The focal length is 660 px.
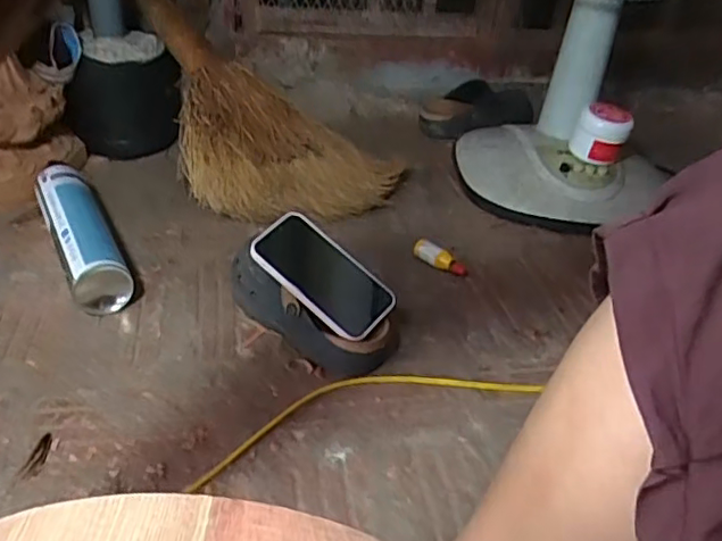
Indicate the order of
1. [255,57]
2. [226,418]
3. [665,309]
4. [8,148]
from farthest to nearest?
1. [255,57]
2. [8,148]
3. [226,418]
4. [665,309]

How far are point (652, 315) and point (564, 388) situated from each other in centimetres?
7.7

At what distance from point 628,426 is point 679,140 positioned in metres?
1.260

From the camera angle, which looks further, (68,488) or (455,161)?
(455,161)

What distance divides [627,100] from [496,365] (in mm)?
822

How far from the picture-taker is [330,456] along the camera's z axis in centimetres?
59.1

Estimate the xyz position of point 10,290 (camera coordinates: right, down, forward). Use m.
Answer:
(-0.396, 0.023, 0.732)

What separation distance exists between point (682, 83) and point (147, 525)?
1348 mm

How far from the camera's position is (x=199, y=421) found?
0.609 m

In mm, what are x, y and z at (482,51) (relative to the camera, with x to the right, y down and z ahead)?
(211, -381, 1168)

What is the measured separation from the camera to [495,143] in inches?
40.23

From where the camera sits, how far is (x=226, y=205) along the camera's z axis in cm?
85.2

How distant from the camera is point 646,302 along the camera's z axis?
0.822 feet

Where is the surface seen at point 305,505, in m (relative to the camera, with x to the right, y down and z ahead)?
(-0.047, 0.196, 0.552)

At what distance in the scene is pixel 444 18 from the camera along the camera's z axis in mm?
1087

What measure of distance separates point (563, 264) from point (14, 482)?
0.659 m

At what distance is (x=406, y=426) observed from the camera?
0.628 meters

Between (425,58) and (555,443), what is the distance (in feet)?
3.142

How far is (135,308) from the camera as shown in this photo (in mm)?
725

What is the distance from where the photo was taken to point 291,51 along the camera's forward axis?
3.591ft

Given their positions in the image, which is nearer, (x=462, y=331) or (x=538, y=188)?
(x=462, y=331)

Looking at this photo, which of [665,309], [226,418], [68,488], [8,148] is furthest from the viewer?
[8,148]
